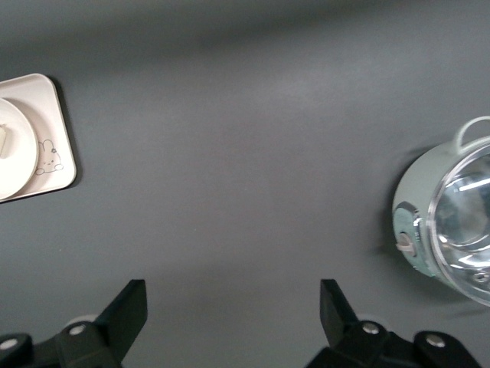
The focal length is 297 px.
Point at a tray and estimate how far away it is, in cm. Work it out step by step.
Pixel: (59, 145)
Edge pixels: (37, 74), (37, 194)
Apparent span = 194 − 74 = 120 px
Real span ≈ 23.1 cm
Distance from the camera = focal length × real span ÷ apparent span = 297 × 23.1 ÷ 120 = 57.2 cm
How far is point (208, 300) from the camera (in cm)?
58.6
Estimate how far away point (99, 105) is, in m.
0.565
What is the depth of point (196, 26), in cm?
54.0
